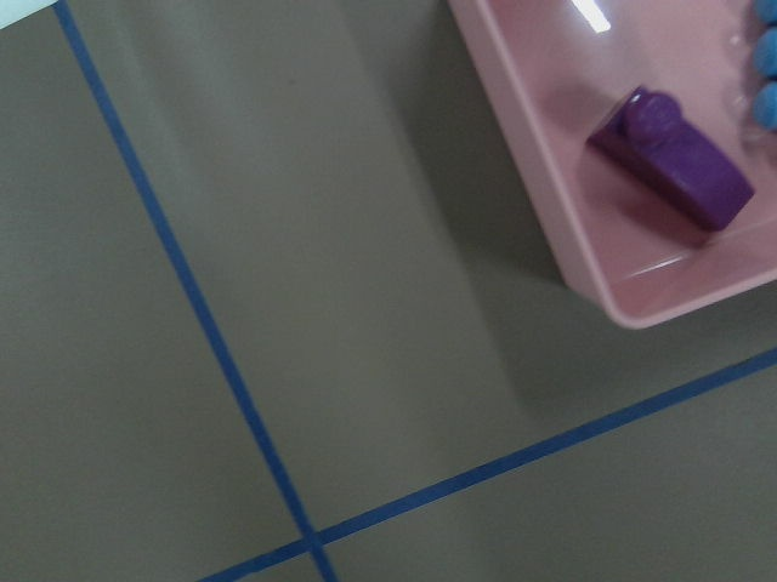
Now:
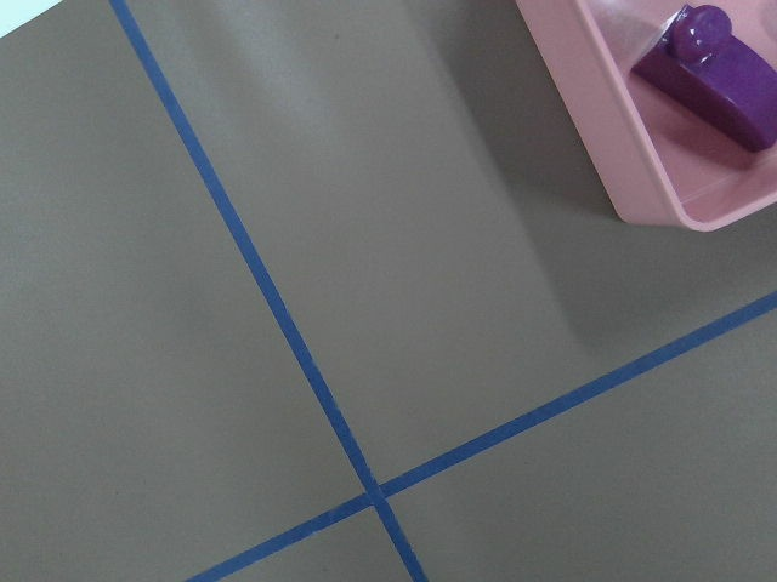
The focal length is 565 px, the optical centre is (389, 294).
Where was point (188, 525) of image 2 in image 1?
[127, 560]
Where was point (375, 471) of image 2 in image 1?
[314, 518]
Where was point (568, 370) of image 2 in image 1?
[508, 432]
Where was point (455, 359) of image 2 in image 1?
[398, 414]
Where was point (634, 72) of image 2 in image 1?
[590, 142]
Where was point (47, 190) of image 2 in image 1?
out of view
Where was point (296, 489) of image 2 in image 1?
[234, 531]
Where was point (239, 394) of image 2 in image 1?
[181, 436]
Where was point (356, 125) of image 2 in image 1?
[310, 175]
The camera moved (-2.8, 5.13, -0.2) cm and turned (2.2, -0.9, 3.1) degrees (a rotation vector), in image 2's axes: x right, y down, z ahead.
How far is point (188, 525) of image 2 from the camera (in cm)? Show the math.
Same point in image 1: (127, 560)
Lens distortion: small
Without the rotation = (127, 560) rotated by (-2.2, 0.9, -3.1) degrees = (148, 599)
Parallax in y = 599 − 525 = 74 px
Pixels from centre = 599 − 294 = 305 px
Depth = (focal length × move down − pixels from centre × move ahead) ÷ parallax = (565 × 5.13 − 305 × (-0.2)) ÷ 74 = (2898.45 − (-61)) ÷ 74 = 2959.45 ÷ 74 = 40.0 cm
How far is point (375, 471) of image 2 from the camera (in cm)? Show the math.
Same point in image 1: (314, 518)
Lens distortion: small
Without the rotation = (314, 518) rotated by (-2.2, 0.9, -3.1) degrees = (335, 547)
Parallax in y = 547 − 471 = 76 px
Pixels from centre = 547 − 294 = 253 px
Depth = (focal length × move down − pixels from centre × move ahead) ÷ parallax = (565 × 5.13 − 253 × (-0.2)) ÷ 76 = (2898.45 − (-50.6)) ÷ 76 = 2949.05 ÷ 76 = 38.8 cm
